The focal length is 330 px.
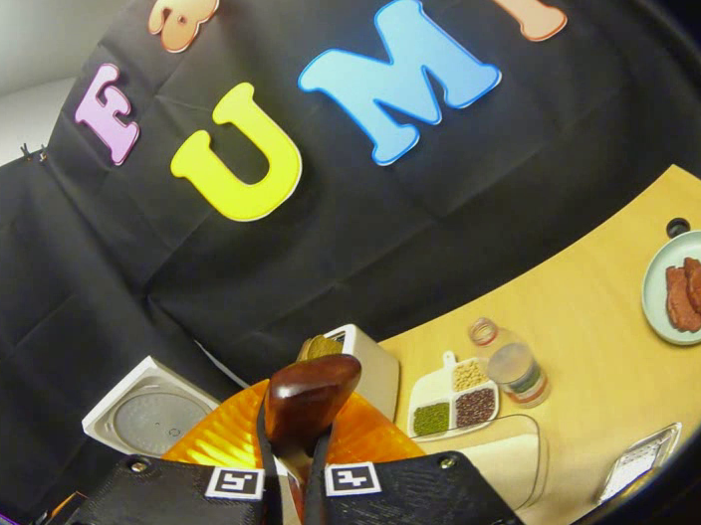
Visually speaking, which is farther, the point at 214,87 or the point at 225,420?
the point at 214,87

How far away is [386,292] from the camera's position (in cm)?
79.4

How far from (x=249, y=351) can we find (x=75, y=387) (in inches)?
30.95

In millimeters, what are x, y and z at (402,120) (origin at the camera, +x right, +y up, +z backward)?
(117, 319, -583)

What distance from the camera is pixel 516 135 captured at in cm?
53.1

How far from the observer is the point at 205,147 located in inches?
27.15

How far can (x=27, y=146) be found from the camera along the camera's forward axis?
0.635 metres

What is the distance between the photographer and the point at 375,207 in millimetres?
695

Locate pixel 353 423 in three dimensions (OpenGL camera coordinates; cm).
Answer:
(0.4, -6.6, -10.3)

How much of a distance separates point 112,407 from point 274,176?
64.2 cm

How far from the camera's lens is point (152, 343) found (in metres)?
0.919

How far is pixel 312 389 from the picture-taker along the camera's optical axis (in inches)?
3.39

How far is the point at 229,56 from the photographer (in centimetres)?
57.1

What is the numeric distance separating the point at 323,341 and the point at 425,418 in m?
0.242

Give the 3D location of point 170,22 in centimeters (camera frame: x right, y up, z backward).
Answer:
(-45.2, 75.9, -52.9)

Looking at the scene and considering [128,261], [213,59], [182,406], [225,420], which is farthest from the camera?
[128,261]

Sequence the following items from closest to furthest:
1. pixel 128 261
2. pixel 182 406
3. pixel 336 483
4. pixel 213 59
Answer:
1. pixel 336 483
2. pixel 182 406
3. pixel 213 59
4. pixel 128 261

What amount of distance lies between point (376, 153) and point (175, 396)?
648mm

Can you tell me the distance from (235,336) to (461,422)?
745mm

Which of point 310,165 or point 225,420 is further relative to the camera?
point 310,165

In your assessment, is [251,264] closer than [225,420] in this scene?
No

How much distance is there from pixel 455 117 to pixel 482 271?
38.3 centimetres

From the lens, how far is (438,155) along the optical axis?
59.9 centimetres
